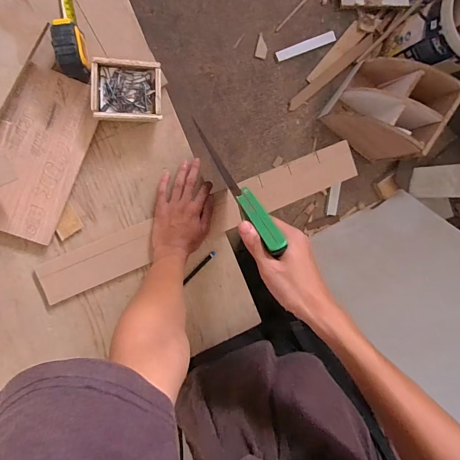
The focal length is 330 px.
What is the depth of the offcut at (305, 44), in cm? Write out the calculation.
Opposite edges: (275, 58), (335, 35)
True size ≈ 27.6 cm
Size in the image = √((335 - 275)² + (58 - 35)²) = 64 px
Distance from the camera = focal length · true size / size in the image = 330 · 27.6 / 64 = 142.3 cm
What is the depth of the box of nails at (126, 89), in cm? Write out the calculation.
Opposite edges: (90, 88), (162, 88)
True size ≈ 12.2 cm
Size in the image = 162 - 90 = 72 px
Distance from the camera = focal length · true size / size in the image = 330 · 12.2 / 72 = 55.9 cm
